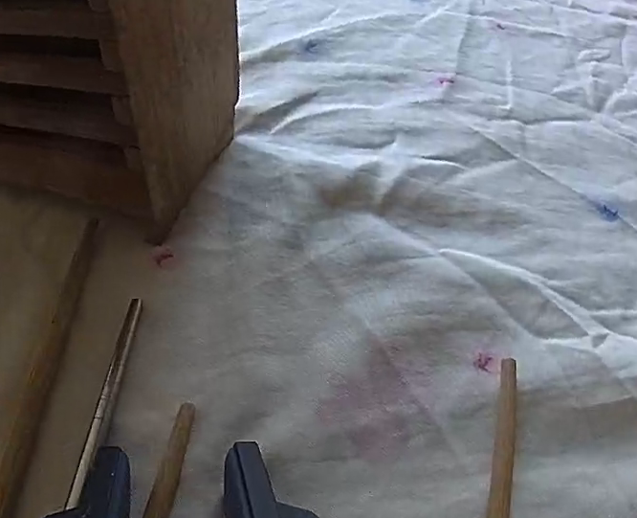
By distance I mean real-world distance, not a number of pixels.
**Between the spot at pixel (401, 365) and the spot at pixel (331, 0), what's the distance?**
Roughly 19.6 cm

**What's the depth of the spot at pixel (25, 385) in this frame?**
Roughly 13.0 cm

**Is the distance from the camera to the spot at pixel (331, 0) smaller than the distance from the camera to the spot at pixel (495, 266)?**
No

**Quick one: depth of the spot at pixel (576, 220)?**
Roughly 18.0 cm

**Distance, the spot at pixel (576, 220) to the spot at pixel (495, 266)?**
Roughly 4.0 cm

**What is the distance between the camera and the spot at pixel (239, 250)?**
Roughly 16.3 cm

